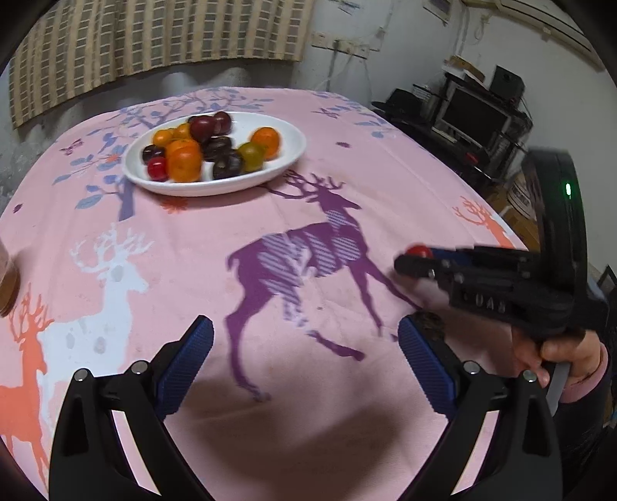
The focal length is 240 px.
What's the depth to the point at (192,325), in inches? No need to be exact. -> 4
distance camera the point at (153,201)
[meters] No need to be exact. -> 0.22
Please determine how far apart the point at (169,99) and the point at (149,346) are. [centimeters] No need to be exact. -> 61
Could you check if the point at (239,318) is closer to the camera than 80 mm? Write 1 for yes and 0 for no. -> 0
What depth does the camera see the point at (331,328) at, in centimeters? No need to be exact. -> 17
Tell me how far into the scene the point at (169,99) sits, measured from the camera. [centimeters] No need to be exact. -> 44
